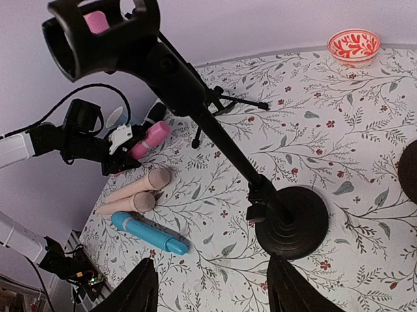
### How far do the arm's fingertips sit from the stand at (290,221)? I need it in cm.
Approximately 22.6 cm.

